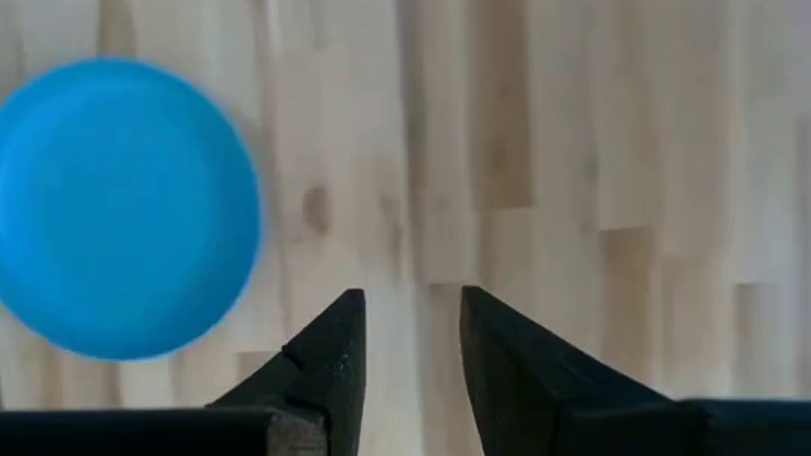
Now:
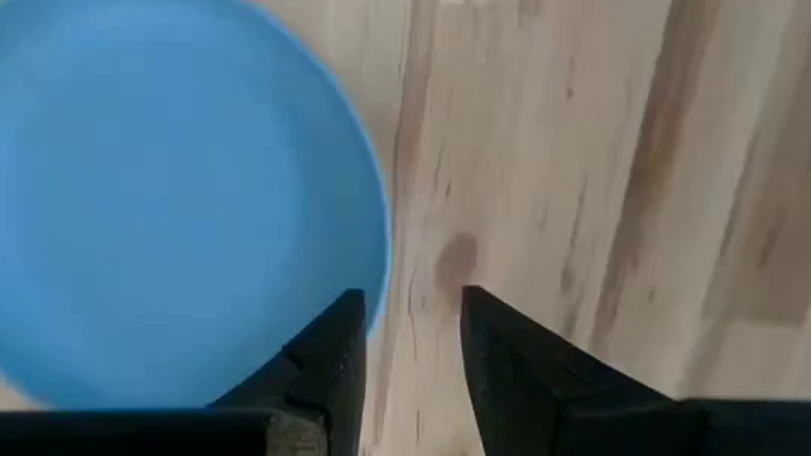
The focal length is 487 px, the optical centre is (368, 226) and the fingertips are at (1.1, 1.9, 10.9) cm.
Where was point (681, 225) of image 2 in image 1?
[443, 157]
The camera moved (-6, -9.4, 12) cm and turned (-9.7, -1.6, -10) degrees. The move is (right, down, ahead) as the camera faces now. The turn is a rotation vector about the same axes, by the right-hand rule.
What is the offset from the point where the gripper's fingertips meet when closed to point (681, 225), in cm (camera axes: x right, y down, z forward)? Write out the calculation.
Same point in image 1: (443, 157)
Lens distortion: small
With the camera's turn undone = (443, 157) rotated by (9.7, 1.6, 10) degrees = (479, 86)
Shift in x = 479 - 681 = -202 px
Pixels from centre = 479 - 368 = 111 px
Depth = (focal length × move right - pixels from centre × move ahead) / shift = (487 × (-6) - 111 × 12) / (-202) = (-2922 - 1332) / (-202) = -4254 / (-202) = 21.1 cm
Right of the camera = (x - centre x) × depth / focal length = (681 - 368) × 21.1 / 487 = 13.6 cm
Down from the camera = (y - centre y) × depth / focal length = (225 - 226) × 21.1 / 487 = 0.0 cm
From the fingertips = (right, down, depth) - fingertips = (13.6, 0.0, 21.1) - (1.1, 1.9, 10.9) = (12.5, -1.9, 10.2) cm
Would the fingertips close on that exact spot? no
